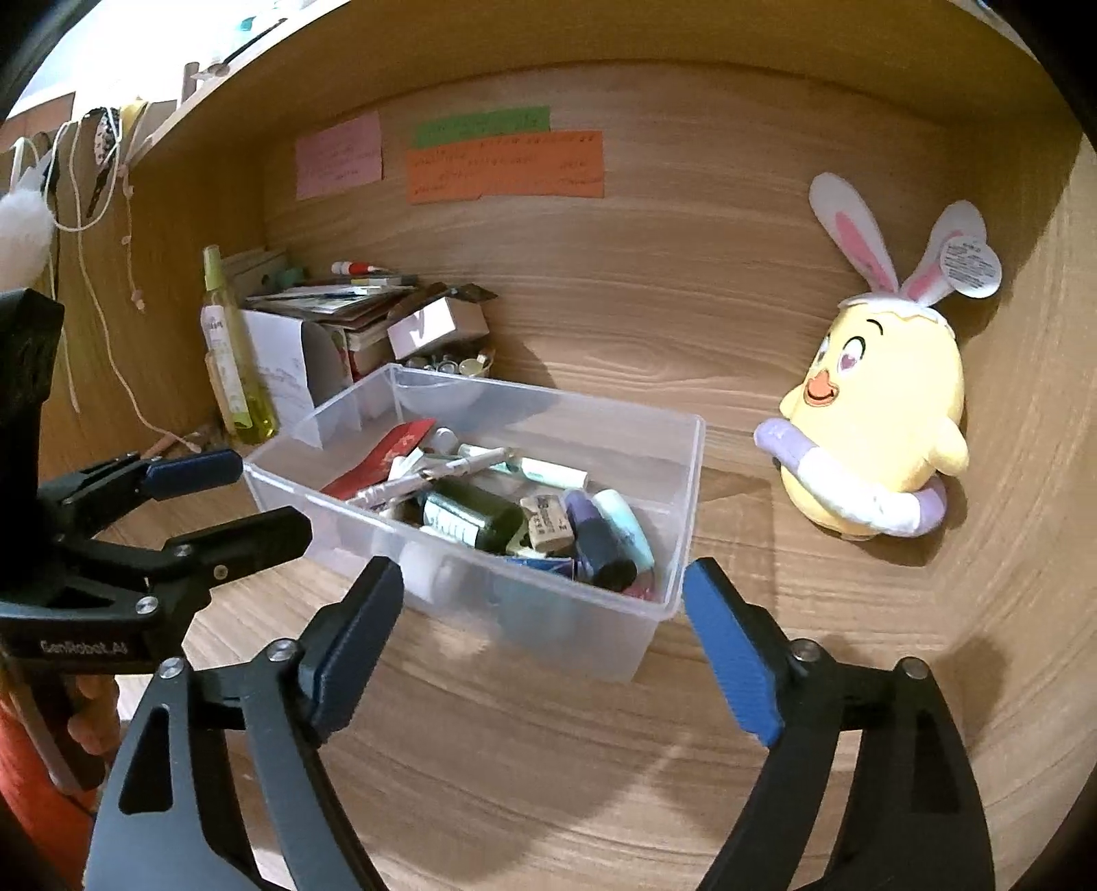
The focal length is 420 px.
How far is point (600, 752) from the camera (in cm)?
15.9
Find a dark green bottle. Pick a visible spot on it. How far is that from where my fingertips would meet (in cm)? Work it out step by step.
Where the fingertips would meet: pixel (544, 572), depth ≈ 12.9 cm
Dark green bottle: pixel (459, 508), depth ≈ 24.5 cm
Ahead = object depth − fingertip depth = 24.5 − 12.9 = 11.6 cm
Right of the fingertips ≈ -4.9 cm
Down from the fingertips ≈ -0.5 cm
Distance = √(ahead² + right² + down²) = √(11.6² + (-4.9)² + (-0.5)²) = 12.6 cm
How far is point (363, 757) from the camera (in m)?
0.151
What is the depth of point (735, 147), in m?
0.252
